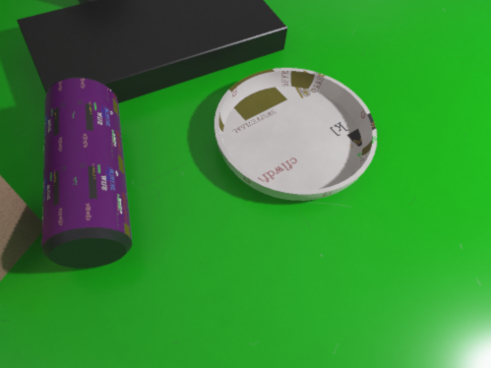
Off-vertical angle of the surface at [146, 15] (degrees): 90
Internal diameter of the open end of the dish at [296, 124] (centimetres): 12.6
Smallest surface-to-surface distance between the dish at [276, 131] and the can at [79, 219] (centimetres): 7.1
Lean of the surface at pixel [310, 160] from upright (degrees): 90
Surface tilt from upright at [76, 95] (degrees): 84
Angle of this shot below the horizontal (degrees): 57
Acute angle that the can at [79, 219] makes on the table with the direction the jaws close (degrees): 77
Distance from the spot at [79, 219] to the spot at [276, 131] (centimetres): 17.7
